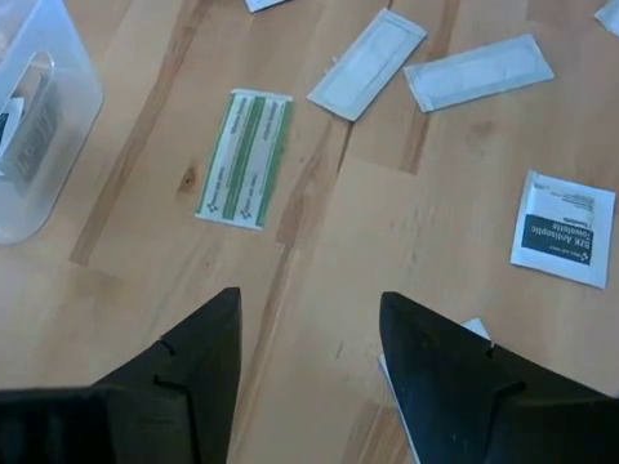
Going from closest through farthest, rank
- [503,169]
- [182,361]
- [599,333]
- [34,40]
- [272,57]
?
1. [182,361]
2. [34,40]
3. [599,333]
4. [503,169]
5. [272,57]

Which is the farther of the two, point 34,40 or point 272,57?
point 272,57

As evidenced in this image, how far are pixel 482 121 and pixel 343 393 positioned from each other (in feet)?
0.592

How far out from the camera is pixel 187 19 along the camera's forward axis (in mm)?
281

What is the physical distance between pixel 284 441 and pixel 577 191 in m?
0.212

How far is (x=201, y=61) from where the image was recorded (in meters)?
0.271

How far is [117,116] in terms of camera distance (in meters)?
0.257

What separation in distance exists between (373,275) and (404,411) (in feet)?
0.453

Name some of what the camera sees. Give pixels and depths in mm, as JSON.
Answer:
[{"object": "green-striped strip", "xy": [246, 174], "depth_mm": 245}]

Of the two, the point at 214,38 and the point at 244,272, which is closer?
the point at 244,272

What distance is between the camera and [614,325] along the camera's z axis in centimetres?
22.6

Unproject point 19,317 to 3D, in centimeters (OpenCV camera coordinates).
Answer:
(-15.8, 4.7, 21.5)

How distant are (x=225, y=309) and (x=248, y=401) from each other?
0.135 m

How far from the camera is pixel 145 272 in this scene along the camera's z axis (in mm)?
225

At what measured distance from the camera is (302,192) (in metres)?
0.244

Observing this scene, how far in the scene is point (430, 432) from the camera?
8.2 cm

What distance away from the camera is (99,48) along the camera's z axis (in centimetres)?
27.2

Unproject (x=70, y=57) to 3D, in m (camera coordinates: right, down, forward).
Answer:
(-0.130, -0.095, 0.217)
